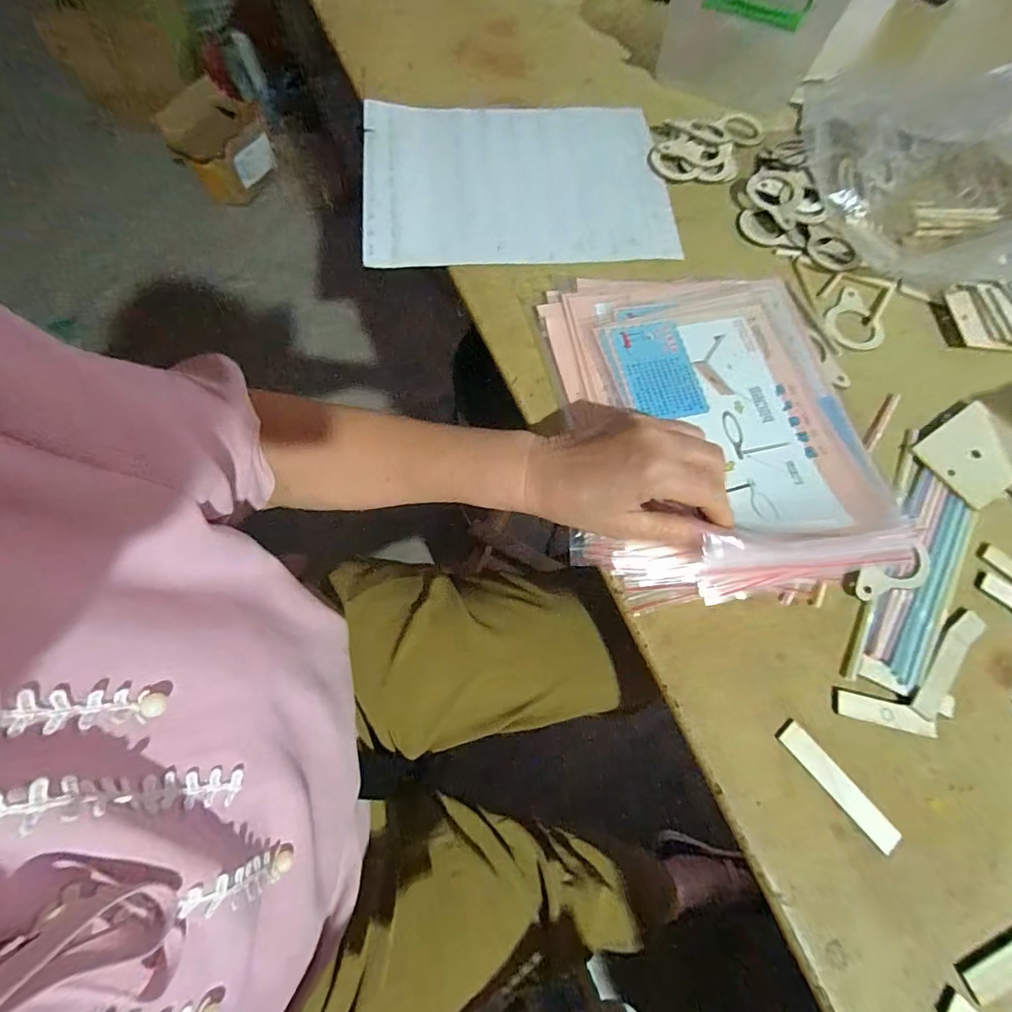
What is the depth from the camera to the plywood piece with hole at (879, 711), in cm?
30.1
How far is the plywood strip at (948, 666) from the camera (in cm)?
30.9
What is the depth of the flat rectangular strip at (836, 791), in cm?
28.7
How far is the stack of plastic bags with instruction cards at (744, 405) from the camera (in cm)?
35.6
